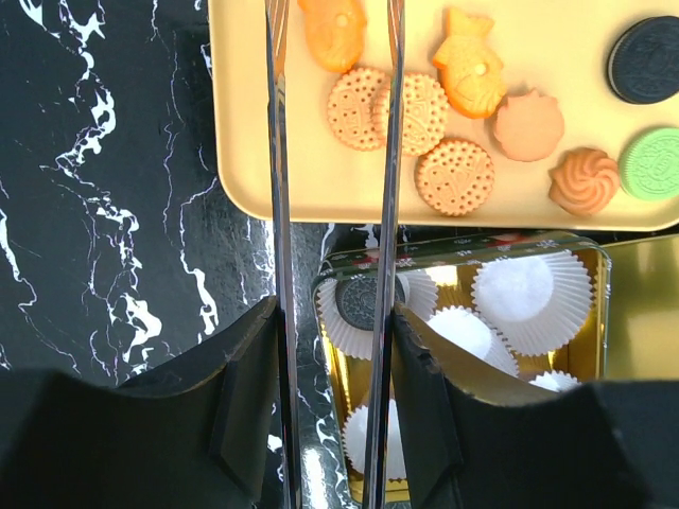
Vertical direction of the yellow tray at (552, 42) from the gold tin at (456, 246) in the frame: up
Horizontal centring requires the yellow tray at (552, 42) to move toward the left.
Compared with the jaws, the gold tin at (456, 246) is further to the right in the image.
